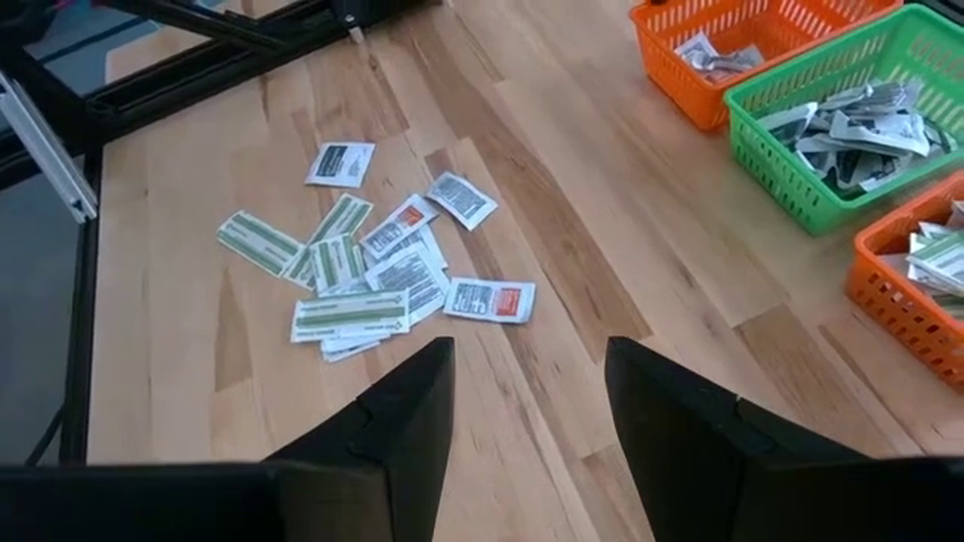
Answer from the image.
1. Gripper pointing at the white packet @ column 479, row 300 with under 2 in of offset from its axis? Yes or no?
No.
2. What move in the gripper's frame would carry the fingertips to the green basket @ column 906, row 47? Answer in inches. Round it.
Right 11 in, up 3 in and forward 11 in.
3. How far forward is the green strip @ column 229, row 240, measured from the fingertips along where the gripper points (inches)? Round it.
12 in.
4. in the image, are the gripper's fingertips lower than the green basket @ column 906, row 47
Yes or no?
Yes.
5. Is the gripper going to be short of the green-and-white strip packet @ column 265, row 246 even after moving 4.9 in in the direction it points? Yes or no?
Yes.
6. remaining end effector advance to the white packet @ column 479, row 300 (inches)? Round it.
9 in.
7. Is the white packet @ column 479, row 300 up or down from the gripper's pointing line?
Down.
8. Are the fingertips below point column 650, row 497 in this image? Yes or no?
No.
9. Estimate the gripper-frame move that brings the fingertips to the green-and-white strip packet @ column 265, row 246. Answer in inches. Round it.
Left 8 in, down 3 in and forward 12 in.
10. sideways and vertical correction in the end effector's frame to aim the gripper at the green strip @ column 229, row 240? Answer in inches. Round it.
Left 9 in and down 3 in.
